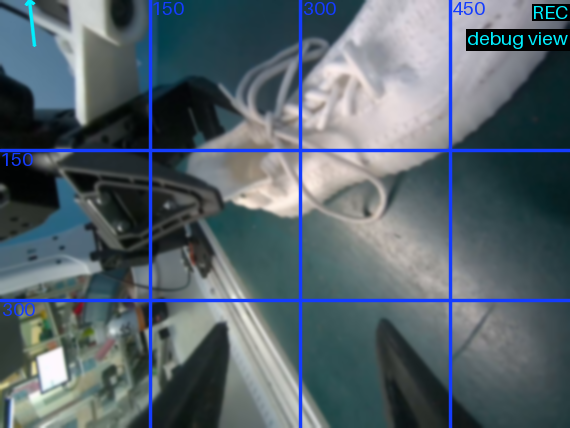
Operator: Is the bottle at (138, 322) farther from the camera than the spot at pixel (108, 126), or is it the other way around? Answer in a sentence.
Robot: The more distant is the bottle at (138, 322).
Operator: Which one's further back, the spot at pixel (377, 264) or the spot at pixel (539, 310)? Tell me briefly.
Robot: The spot at pixel (377, 264).
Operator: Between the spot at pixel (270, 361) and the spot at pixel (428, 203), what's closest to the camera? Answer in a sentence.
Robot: The spot at pixel (428, 203) is nearer.
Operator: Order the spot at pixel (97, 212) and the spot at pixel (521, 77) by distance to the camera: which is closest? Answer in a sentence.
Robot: That would be the spot at pixel (521, 77).
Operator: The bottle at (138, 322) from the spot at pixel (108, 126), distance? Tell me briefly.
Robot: Best guess: 28.0 inches.
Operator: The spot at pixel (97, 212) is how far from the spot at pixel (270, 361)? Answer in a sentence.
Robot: It's about 11.4 inches.
